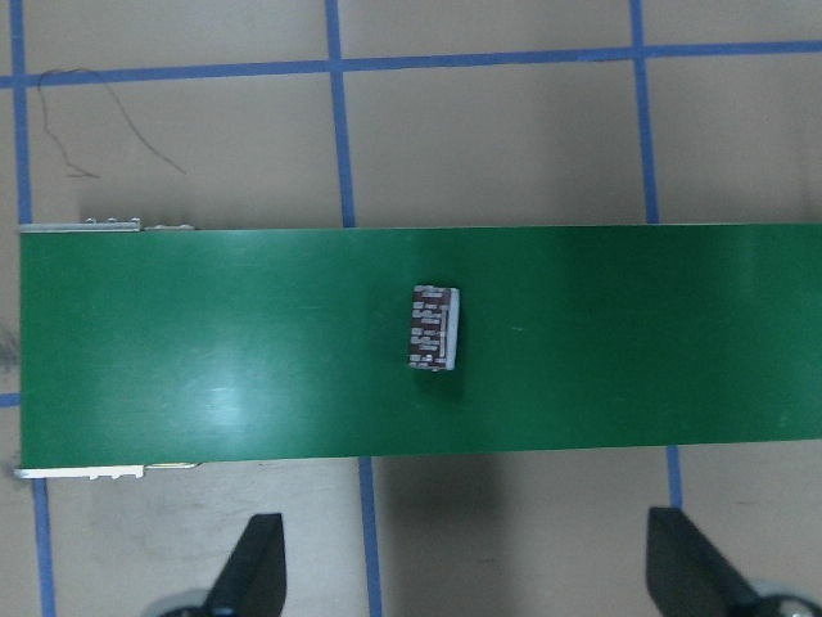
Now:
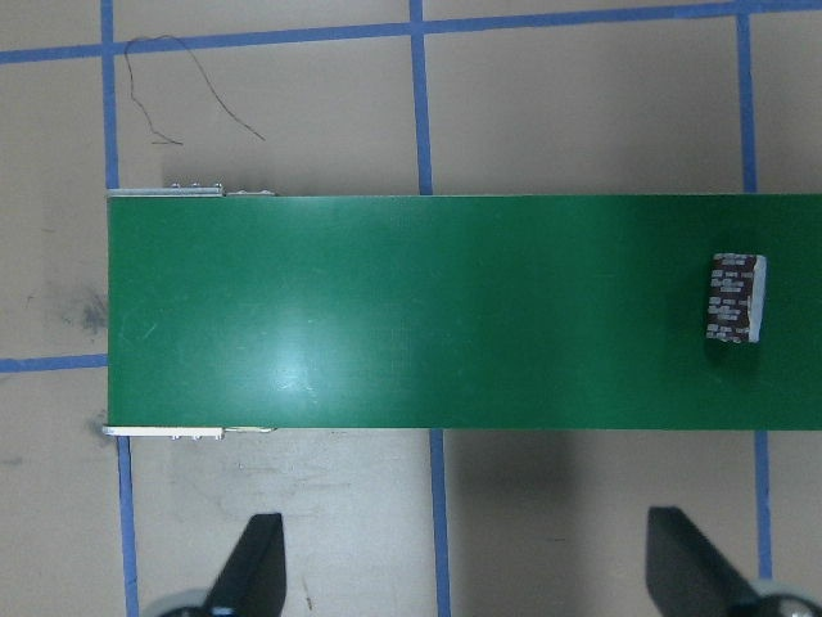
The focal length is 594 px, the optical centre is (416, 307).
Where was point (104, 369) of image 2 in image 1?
[17, 409]
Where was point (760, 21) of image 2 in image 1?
[655, 65]
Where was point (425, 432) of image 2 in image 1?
[354, 461]
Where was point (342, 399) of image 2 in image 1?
[266, 431]
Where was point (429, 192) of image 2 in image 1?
[352, 223]
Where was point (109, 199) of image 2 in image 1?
[21, 235]
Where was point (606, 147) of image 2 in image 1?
[520, 179]
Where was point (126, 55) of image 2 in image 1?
[39, 88]
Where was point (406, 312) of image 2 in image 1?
[329, 344]
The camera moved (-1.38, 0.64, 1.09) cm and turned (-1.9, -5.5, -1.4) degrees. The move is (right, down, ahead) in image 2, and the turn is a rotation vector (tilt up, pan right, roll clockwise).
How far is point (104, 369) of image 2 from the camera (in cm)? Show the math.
In image 1: (17, 409)
Lens distortion: small
Corrected for the turn = (17, 409) rotated by (1.9, 5.5, 1.4) degrees = (95, 375)
Disparity in x = 95 - 104 = -9 px, too small to triangulate
Estimated depth: about 46.0 cm
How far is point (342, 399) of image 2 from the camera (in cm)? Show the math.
In image 1: (266, 431)
Lens distortion: small
Corrected for the turn = (266, 431) rotated by (1.9, 5.5, 1.4) degrees = (323, 405)
Disparity in x = 323 - 342 = -19 px
Pixels from centre = 323 - 416 = -93 px
Depth = (focal length * move right - pixels from centre * move ahead) / disparity = (594 * (-1.38) - (-93) * 1.09) / (-19) = (-819.72 - (-101.37)) / (-19) = -718.35 / (-19) = 37.8 cm
